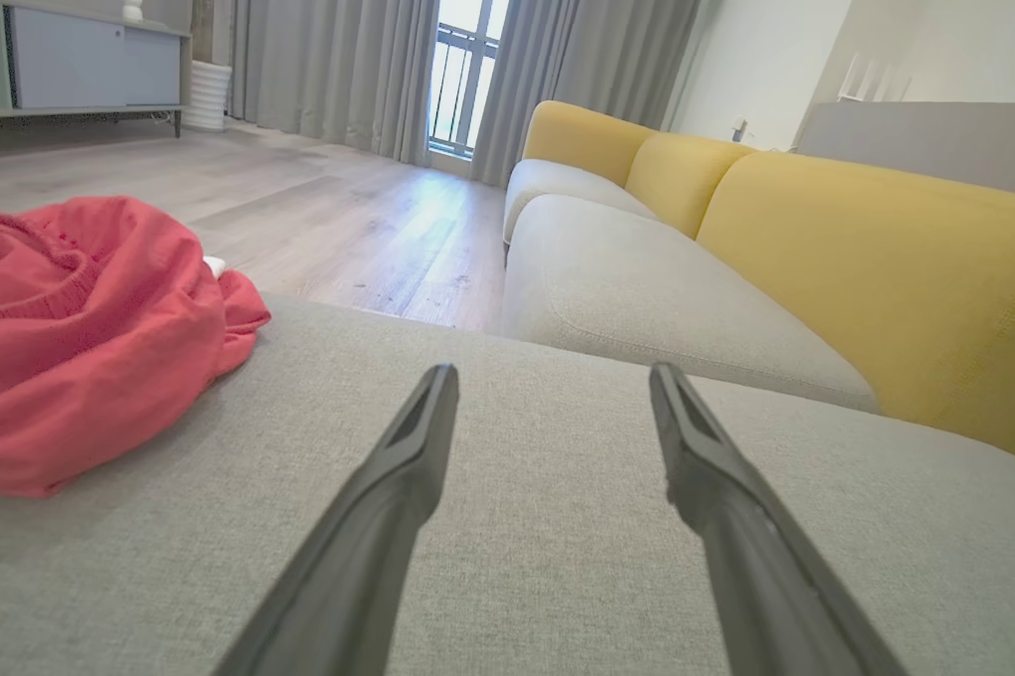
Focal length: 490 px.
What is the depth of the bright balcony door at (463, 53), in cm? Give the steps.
Physical size: about 43.2 cm
Endpoints: (434, 47), (494, 61)
Apparent size = sqrt((494 - 434)^2 + (61 - 47)^2) = 62 px
Distance = focal length * physical size / apparent size = 490 * 43.2 / 62 = 341.4 cm
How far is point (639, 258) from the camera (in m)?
0.977
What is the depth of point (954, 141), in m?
1.122
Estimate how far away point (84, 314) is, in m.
0.201
